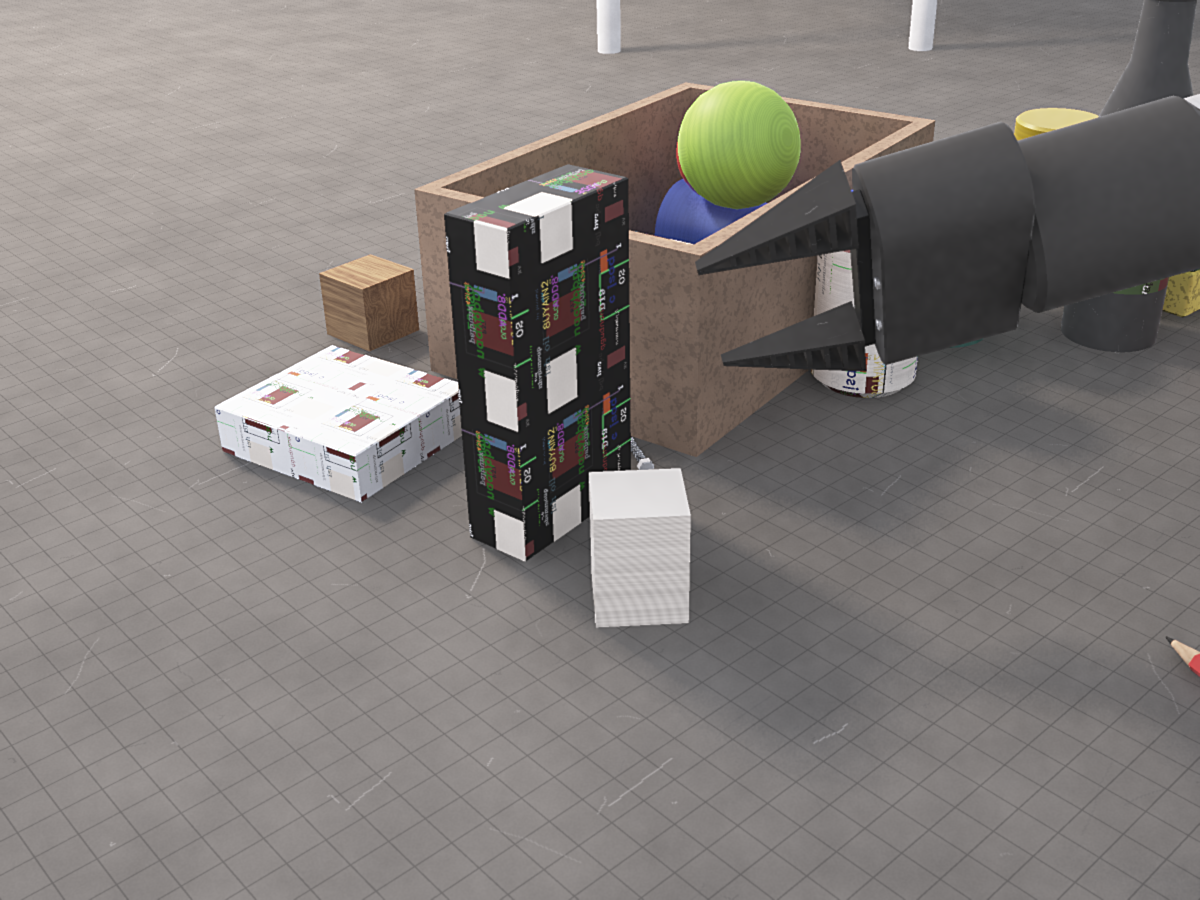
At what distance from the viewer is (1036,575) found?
0.628 m

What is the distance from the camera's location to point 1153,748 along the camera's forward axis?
523mm

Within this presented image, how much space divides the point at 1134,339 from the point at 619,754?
0.496 m

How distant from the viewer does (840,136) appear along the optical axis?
0.919 meters

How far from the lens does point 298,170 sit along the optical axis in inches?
47.77

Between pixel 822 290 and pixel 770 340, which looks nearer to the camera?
pixel 770 340

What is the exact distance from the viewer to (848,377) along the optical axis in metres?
0.782

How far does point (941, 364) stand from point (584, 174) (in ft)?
1.031

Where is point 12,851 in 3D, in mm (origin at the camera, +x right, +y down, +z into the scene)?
(-219, 150, 487)

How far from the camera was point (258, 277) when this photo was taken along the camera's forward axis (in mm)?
983

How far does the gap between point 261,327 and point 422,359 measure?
0.428 ft

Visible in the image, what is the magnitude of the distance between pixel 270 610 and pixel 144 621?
0.058 metres

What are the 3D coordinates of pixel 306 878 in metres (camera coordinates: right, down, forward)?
(-0.106, 0.155, 0.473)

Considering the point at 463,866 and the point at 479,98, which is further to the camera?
the point at 479,98

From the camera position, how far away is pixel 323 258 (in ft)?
3.328

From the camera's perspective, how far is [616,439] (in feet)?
2.227

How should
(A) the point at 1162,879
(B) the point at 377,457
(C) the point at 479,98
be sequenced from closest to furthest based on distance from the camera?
(A) the point at 1162,879
(B) the point at 377,457
(C) the point at 479,98

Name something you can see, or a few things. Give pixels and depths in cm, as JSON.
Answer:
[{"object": "block", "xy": [639, 547], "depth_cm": 57.9}, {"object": "box", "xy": [541, 351], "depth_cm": 60.5}]
